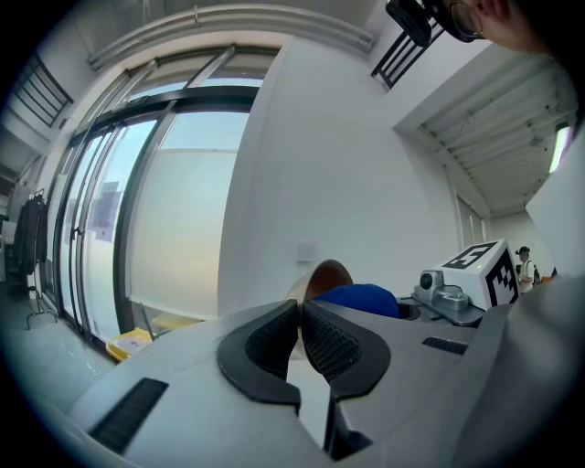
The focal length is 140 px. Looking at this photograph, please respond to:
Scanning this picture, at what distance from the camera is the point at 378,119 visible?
896 millimetres

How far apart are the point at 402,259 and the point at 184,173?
64.60 inches

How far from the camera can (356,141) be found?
2.578 feet

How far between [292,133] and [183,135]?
101.3 cm

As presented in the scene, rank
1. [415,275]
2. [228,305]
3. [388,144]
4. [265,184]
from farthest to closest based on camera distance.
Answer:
[388,144]
[415,275]
[265,184]
[228,305]

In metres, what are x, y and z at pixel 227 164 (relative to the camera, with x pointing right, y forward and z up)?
(-0.502, 0.899, 0.502)

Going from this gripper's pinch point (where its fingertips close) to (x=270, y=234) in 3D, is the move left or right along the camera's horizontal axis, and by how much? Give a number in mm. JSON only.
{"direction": "left", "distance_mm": 117}

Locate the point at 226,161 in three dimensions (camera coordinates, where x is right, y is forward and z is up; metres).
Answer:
(-0.515, 0.902, 0.536)

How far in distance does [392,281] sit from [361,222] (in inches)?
16.63

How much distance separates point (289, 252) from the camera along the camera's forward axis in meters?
0.601

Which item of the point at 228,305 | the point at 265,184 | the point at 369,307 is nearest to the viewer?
the point at 369,307

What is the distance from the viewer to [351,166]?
741 millimetres

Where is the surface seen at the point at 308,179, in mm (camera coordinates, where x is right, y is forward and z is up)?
(66, 666, 269)

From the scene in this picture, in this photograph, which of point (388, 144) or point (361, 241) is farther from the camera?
point (388, 144)

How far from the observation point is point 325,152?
2.343ft

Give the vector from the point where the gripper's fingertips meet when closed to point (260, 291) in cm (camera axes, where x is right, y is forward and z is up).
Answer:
(-15.3, 44.0, -19.3)

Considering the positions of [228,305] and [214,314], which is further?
[214,314]

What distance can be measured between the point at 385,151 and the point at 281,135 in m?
0.772

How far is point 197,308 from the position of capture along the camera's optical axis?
2.407ft

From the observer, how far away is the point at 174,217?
776mm

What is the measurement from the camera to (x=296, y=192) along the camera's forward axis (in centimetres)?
64.4

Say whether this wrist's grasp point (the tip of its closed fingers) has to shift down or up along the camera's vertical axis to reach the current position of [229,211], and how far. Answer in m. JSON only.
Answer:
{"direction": "up", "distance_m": 0.144}

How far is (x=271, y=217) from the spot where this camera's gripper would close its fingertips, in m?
0.521

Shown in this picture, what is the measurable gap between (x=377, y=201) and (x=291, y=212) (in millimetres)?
534

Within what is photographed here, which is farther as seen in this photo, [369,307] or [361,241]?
[361,241]

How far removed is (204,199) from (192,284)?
57.5cm

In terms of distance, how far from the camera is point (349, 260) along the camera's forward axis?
65.9 centimetres
